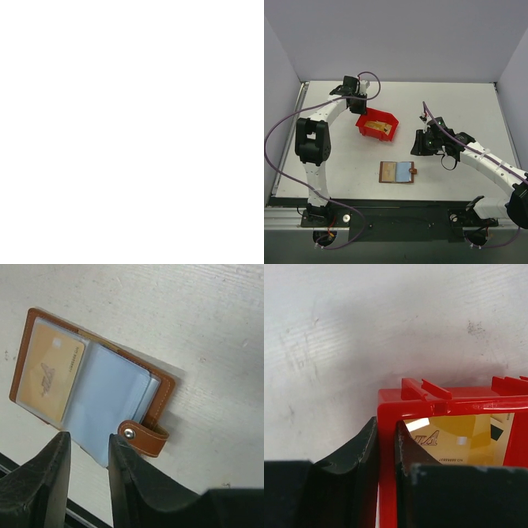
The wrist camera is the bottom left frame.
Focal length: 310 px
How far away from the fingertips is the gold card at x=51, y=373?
0.161 m.
